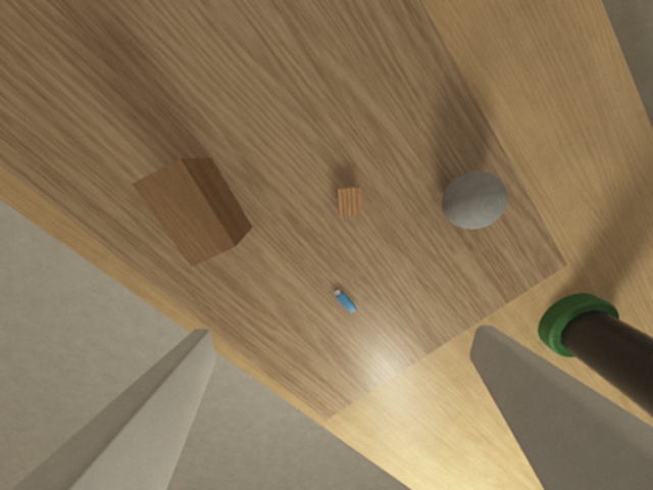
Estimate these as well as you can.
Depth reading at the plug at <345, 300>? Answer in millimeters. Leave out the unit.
307
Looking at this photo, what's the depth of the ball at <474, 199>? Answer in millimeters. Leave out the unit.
223
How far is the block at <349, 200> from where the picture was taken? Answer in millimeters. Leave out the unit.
259
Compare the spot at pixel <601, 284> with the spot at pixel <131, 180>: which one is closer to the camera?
spot at pixel <131, 180>
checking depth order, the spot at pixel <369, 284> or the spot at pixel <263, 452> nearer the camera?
spot at pixel <369, 284>
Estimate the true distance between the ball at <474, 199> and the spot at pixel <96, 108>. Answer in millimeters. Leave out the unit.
360
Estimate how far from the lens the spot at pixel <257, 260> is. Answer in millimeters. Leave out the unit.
291
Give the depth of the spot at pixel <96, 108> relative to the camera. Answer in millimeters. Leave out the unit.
233
